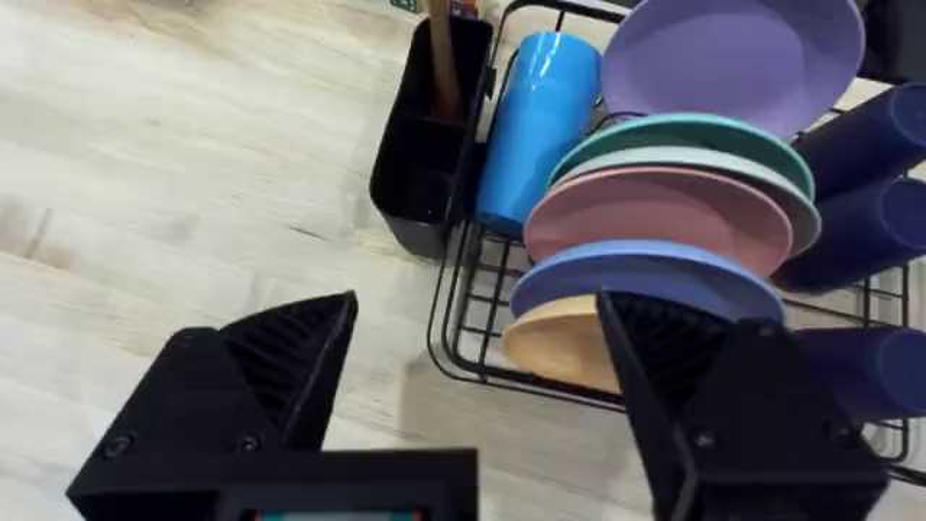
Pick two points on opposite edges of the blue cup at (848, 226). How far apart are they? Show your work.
Physical size ≈ 6.1 cm
Edge pixels: (838, 197), (865, 277)
Size in the image = √((865 − 838)² + (277 − 197)²) = 84 px
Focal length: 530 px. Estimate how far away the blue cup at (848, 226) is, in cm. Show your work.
Depth = focal length × physical size / size in the image = 530 × 6.1 / 84 = 38.5 cm
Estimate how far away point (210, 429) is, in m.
0.12
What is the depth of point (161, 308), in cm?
43.5
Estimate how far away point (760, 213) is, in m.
0.33
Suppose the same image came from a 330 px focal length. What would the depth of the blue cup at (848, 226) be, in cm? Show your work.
Depth = focal length × physical size / size in the image = 330 × 6.1 / 84 = 24.0 cm
